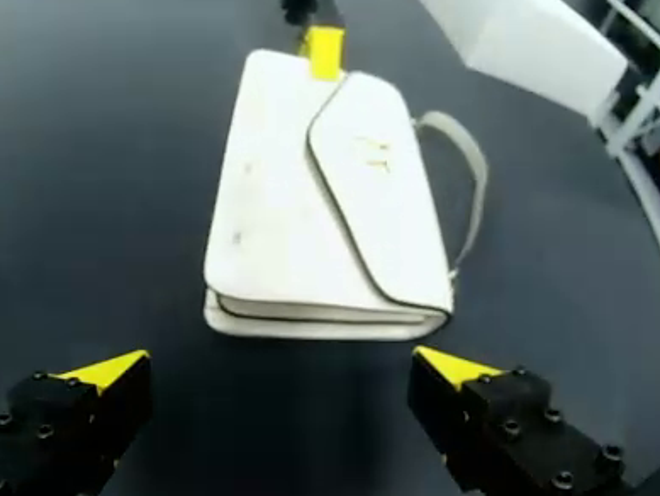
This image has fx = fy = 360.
Operator: What is the distance between the camera and the surface at column 438, row 45?
Robot: 473 mm.
Operator: I'd like the distance from the camera to the surface at column 19, row 175.
Robot: 204 mm.
Operator: Say the depth of the surface at column 416, row 184.
Robot: 213 mm.
Operator: 400 mm: is the surface at column 189, row 381 farther than that from the camera?
Robot: No.
Operator: I'd like the distance from the camera to the surface at column 458, row 202.
Robot: 300 mm.
Operator: Along the viewing direction, how far away is the surface at column 17, row 270?
Robot: 173 mm.
